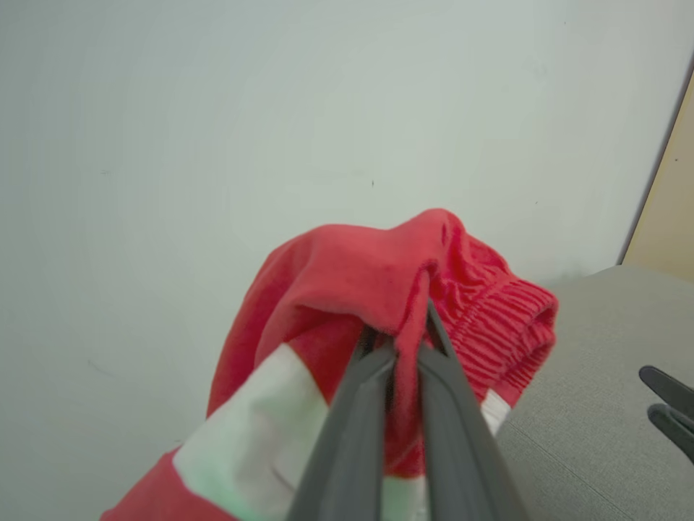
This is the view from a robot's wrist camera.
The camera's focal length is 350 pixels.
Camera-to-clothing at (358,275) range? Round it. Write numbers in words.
ten centimetres
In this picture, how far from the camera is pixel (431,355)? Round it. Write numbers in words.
eight centimetres
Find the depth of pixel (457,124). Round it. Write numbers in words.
sixty-seven centimetres
